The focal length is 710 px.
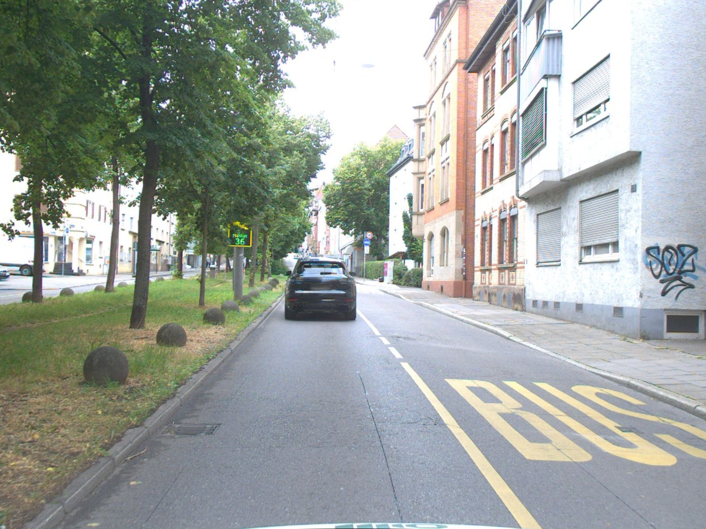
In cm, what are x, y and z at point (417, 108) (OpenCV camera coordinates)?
(405, -931, 4457)

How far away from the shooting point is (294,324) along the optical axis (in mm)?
17764

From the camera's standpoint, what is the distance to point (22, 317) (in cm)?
1540

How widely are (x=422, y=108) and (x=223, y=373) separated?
36581 mm

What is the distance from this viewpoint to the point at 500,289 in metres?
26.4

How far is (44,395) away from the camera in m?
7.16

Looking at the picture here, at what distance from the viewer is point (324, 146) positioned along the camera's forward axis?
1385 inches

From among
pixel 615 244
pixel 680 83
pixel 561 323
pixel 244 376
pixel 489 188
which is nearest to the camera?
pixel 244 376

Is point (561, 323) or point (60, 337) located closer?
point (60, 337)

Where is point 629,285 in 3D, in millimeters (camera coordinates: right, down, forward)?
(6103, 445, 15735)

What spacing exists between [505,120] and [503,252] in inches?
185

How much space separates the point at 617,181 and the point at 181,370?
11514 mm

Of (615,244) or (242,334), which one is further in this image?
(615,244)

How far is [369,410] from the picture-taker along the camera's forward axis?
24.9ft

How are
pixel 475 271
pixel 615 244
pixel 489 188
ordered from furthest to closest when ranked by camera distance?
pixel 475 271 → pixel 489 188 → pixel 615 244

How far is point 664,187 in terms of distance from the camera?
15040mm

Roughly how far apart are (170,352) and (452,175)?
27960mm

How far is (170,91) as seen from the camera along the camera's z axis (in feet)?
47.1

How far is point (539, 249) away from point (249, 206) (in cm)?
906

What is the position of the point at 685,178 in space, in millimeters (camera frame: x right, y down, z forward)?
(7050, -1735, 15085)

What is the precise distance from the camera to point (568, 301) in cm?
1948

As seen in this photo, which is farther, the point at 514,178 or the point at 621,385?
the point at 514,178

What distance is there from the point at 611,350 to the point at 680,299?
2.75m
